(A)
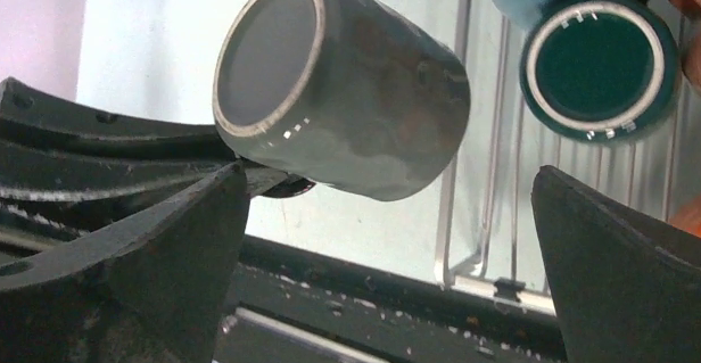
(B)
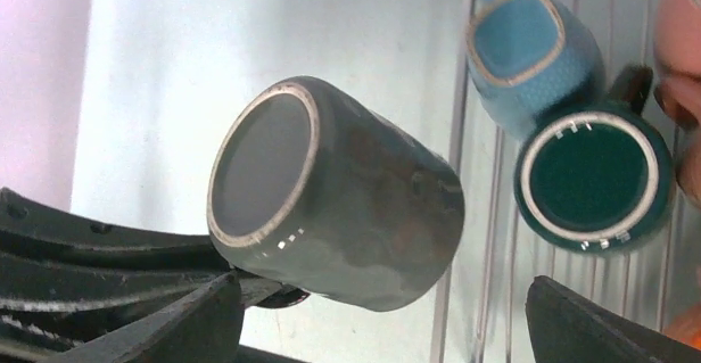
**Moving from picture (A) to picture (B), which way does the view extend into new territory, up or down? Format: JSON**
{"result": "up"}

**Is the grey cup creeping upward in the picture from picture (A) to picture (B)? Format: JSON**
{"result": "no"}

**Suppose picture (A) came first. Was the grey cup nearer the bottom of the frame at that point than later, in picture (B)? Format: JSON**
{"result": "no"}

